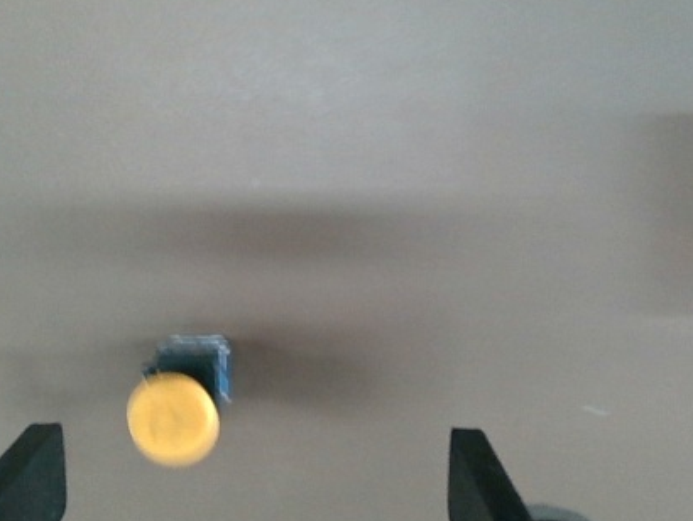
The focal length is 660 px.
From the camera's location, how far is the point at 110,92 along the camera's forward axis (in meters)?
0.334

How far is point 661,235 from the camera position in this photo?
0.369m

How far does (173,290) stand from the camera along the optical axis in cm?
35.5

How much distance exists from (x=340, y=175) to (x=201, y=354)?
4.65 inches

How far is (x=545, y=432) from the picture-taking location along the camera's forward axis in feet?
1.264

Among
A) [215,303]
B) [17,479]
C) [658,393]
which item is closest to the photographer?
[17,479]

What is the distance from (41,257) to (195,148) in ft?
0.340

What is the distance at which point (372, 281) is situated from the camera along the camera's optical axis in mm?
362

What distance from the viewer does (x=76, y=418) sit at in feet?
1.197

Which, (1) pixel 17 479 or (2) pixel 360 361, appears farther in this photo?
(2) pixel 360 361

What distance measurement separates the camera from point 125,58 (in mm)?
331

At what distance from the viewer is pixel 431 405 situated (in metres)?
0.377

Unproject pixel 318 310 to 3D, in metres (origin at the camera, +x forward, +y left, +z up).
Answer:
(0.363, 0.016, -0.027)

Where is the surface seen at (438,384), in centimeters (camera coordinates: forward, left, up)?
(37.5, -5.1, -6.9)

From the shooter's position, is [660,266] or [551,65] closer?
[551,65]

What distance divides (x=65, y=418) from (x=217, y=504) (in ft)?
0.325

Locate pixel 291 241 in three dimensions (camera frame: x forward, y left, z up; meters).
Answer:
(0.355, 0.030, 0.011)

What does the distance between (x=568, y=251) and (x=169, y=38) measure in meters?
0.244

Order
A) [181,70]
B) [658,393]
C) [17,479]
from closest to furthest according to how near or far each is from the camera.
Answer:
[17,479], [181,70], [658,393]

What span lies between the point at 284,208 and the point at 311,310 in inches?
2.28

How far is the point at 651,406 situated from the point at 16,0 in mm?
413

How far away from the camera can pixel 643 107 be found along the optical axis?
13.98 inches

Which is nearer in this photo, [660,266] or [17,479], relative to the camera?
[17,479]
